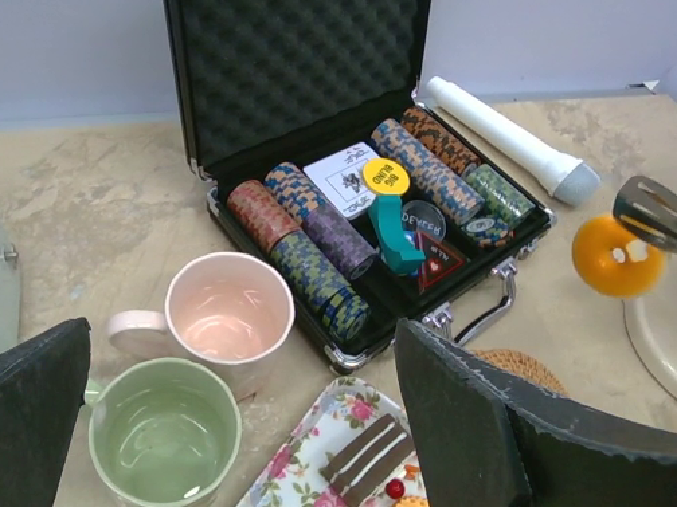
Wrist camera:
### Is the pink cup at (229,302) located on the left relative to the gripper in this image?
yes

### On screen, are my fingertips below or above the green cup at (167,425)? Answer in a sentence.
In the photo, the fingertips are above the green cup at (167,425).

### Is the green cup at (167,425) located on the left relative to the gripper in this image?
yes

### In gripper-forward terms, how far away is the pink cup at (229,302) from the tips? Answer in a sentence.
Counting only the direction the gripper points, the pink cup at (229,302) is ahead of the jaw tips by 16.3 cm.

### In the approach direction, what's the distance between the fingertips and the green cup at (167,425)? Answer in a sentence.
The approach depth from the fingertips to the green cup at (167,425) is about 7.3 cm.

